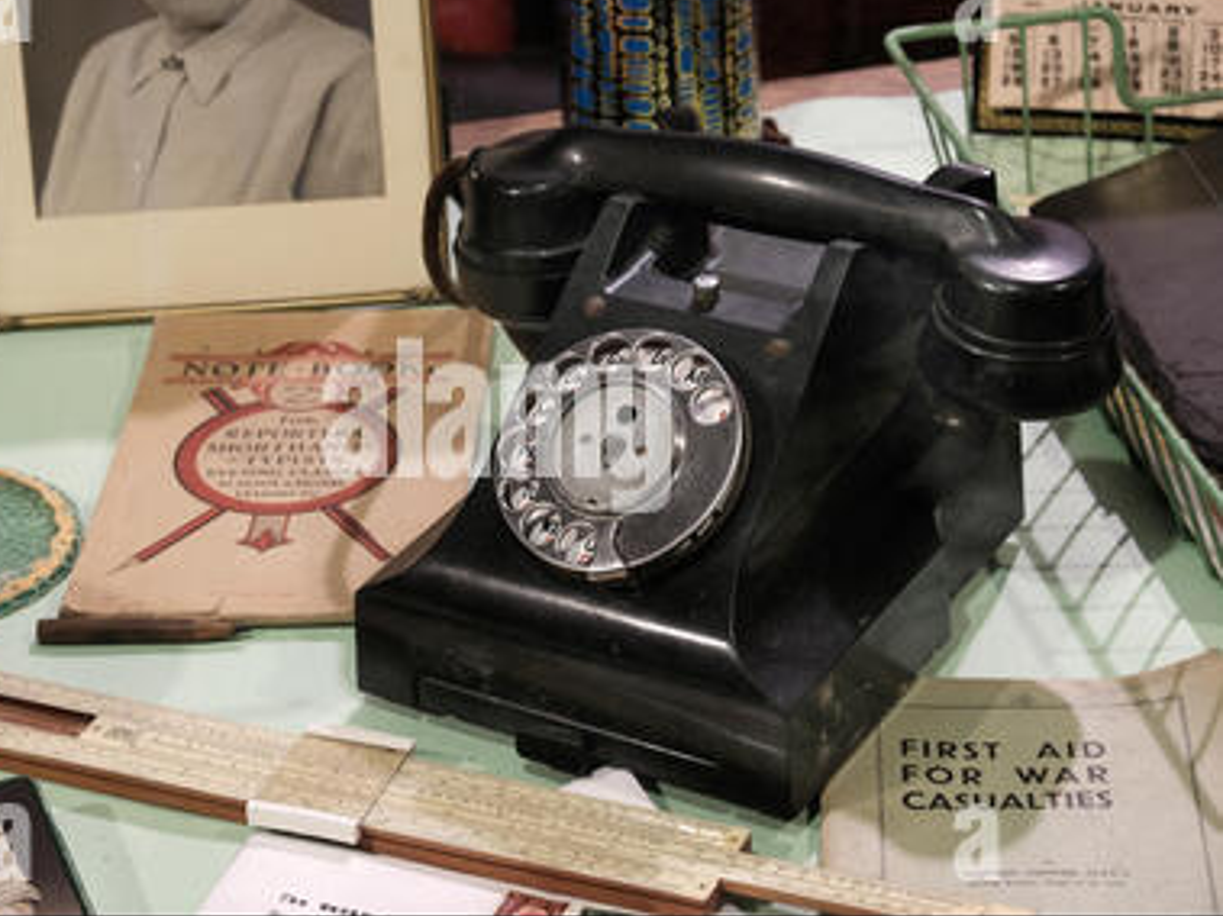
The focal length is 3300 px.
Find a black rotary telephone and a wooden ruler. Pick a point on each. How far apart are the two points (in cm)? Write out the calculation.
Black rotary telephone: pixel (730, 446), depth ≈ 93.2 cm
Wooden ruler: pixel (346, 791), depth ≈ 92.0 cm
Difference in the image plane ≈ 14.4 cm
Depth difference = 93.2 - 92.0 = 1.2 cm
Distance = √(difference in the image plane² + depth difference²) = √(14.4² + 1.2²) = 14.4 cm
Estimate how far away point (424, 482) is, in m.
1.070
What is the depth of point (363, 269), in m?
1.186
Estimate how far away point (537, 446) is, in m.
0.967
